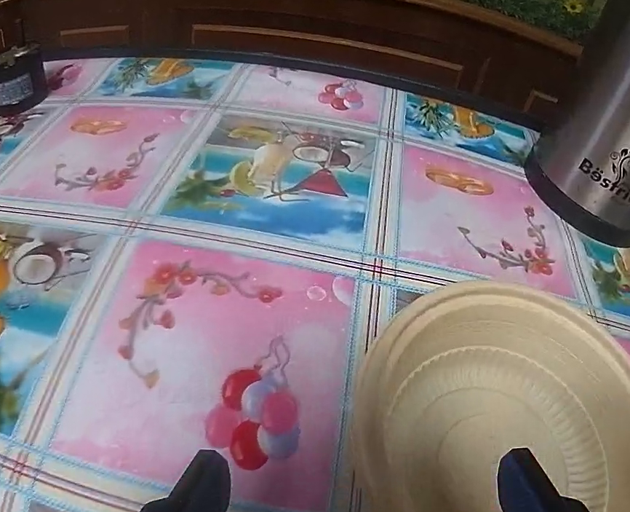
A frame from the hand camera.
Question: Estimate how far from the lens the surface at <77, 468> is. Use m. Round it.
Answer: Around 0.15 meters.

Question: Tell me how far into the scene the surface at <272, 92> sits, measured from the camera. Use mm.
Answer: The camera is 380 millimeters from the surface at <272, 92>.

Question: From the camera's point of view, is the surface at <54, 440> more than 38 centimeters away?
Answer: No.

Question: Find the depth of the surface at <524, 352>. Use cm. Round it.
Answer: It's roughly 20 centimeters from the lens.

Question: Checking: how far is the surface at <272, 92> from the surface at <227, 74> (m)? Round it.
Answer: roughly 0.06 meters

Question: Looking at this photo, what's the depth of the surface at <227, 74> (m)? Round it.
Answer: Maybe 0.40 meters.

